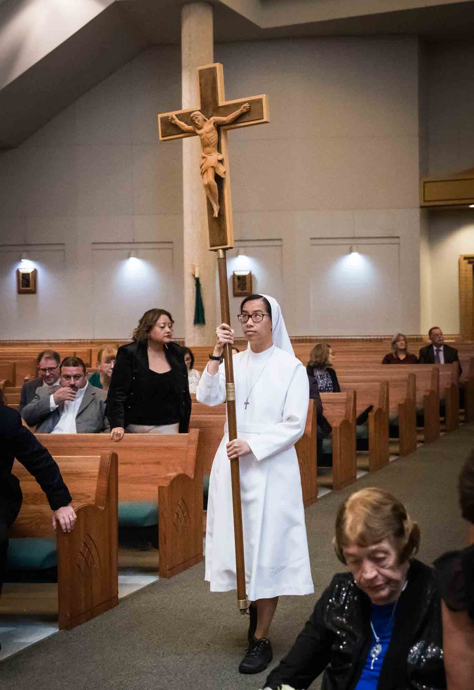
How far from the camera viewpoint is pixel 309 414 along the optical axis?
721 centimetres

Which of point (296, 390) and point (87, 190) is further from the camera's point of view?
point (87, 190)

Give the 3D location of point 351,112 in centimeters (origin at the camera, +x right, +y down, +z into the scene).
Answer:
(243, -491, 1914)

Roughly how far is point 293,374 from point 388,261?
631 inches

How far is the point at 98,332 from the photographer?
19.8 m

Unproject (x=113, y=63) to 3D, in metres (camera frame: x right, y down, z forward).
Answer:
(-2.59, -5.90, 19.03)

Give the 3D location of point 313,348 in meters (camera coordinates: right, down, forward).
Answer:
(0.75, 0.04, 8.91)

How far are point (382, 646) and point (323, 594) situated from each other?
19cm

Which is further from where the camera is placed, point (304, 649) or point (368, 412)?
point (368, 412)

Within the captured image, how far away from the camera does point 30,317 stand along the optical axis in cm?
1998

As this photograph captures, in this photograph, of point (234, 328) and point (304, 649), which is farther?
point (234, 328)

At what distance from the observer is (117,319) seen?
64.8 ft

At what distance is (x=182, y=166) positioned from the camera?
1911cm

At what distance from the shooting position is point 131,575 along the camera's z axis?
5262 millimetres

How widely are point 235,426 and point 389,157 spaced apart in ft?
53.6

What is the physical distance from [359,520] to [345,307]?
57.8ft

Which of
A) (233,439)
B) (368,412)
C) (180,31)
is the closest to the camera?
(233,439)

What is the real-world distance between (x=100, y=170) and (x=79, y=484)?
15.8 m

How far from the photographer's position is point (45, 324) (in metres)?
19.9

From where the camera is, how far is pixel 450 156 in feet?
65.0

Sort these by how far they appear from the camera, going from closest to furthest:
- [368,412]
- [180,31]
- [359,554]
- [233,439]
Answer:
1. [359,554]
2. [233,439]
3. [368,412]
4. [180,31]

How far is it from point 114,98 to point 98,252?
130 inches

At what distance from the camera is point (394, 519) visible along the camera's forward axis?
6.65ft
